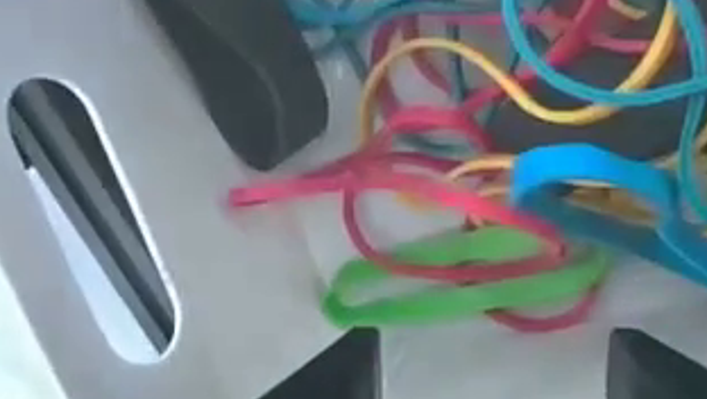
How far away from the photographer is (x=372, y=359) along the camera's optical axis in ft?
0.301

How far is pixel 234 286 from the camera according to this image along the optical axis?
173 millimetres

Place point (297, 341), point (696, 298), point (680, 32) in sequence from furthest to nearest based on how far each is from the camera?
point (297, 341) > point (696, 298) > point (680, 32)

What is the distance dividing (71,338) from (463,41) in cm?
9.6

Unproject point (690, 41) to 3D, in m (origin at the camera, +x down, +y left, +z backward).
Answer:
(-0.023, -0.048, -0.102)

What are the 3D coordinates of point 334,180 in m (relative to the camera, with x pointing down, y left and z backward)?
(-0.005, 0.004, -0.180)

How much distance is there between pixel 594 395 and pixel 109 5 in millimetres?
126

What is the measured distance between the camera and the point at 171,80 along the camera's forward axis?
0.168 metres

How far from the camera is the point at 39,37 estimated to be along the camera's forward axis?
0.142m

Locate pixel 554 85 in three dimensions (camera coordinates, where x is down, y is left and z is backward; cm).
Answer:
(-1.8, -3.3, -11.8)

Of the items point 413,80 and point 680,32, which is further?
point 413,80

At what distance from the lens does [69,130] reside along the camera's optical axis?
0.218 meters

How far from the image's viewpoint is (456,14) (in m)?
0.155

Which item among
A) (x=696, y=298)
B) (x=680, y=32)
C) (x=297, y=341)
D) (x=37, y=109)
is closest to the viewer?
(x=680, y=32)

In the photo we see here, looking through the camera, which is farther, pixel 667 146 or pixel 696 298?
pixel 696 298

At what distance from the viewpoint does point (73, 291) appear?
5.54 inches

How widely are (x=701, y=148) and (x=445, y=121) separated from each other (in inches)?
2.46

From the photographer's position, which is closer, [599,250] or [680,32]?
[680,32]

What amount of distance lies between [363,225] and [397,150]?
25 mm

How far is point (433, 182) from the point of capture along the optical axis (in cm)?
16.7

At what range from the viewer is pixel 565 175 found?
11.2cm

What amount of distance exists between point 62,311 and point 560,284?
0.107 meters
